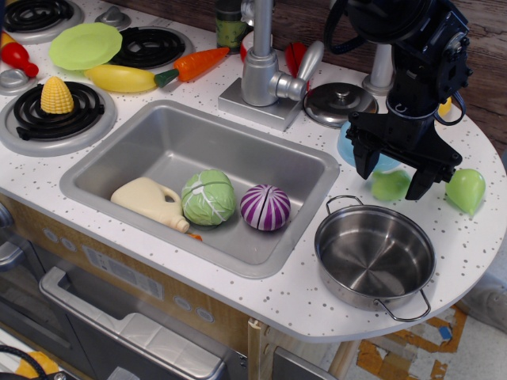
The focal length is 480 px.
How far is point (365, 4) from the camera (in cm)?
23.3
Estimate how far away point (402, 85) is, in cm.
36.1
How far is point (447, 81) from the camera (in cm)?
33.8
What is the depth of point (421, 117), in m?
0.366
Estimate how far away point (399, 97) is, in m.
0.371
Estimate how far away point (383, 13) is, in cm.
24.5
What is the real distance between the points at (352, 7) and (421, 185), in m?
0.210
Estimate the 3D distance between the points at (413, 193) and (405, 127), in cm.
7.9
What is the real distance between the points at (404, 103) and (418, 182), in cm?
8.5
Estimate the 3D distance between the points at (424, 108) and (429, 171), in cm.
6.7
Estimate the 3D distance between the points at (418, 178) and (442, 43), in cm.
14.2
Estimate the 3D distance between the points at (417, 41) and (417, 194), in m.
0.177
